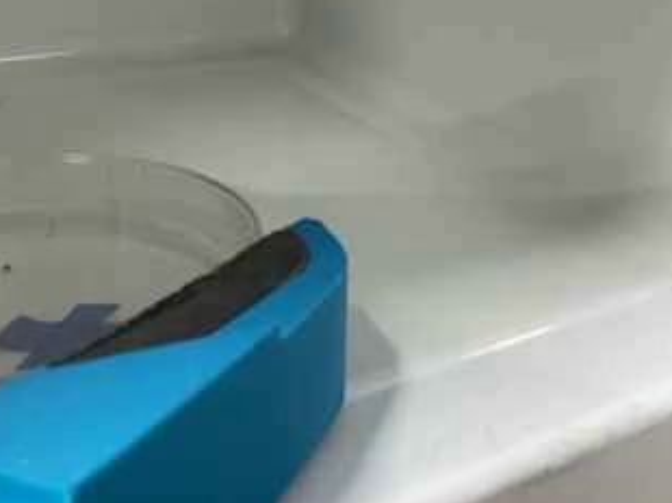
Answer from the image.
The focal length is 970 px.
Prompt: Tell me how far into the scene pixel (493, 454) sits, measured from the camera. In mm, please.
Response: about 172 mm

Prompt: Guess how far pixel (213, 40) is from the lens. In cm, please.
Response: about 36.9 cm

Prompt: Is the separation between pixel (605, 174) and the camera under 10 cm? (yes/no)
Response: no

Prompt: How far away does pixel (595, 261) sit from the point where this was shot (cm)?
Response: about 22.9 cm

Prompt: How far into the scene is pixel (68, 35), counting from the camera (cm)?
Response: about 34.6 cm

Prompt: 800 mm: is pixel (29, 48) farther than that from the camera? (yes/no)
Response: no

